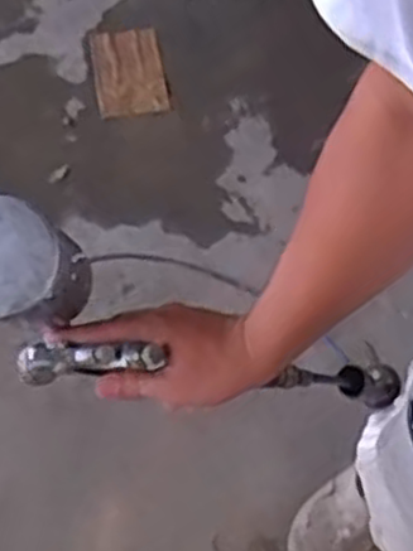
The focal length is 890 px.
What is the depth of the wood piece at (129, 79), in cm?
181.6
